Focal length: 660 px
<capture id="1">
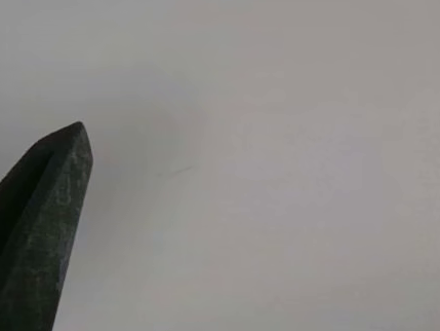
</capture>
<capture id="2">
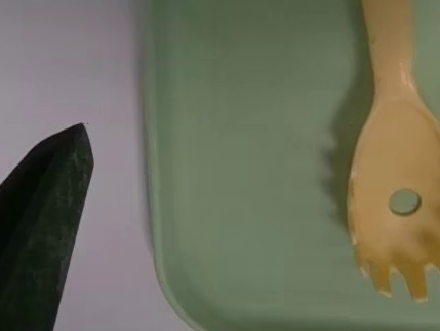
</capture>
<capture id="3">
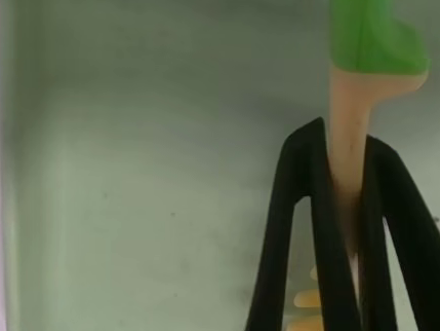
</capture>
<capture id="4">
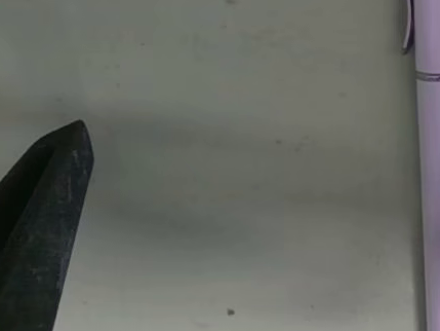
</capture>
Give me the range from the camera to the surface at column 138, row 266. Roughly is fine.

Estimated at 14 cm.

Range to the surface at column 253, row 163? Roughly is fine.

The camera is 13 cm from the surface at column 253, row 163.

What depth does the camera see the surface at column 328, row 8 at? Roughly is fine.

Around 12 cm.

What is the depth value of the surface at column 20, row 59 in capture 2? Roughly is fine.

That's 21 cm.

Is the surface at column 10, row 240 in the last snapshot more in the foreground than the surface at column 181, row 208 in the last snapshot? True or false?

True.

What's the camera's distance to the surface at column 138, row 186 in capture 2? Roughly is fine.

I'd say 22 cm.

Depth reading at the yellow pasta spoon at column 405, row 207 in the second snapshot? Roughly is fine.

Approximately 20 cm.

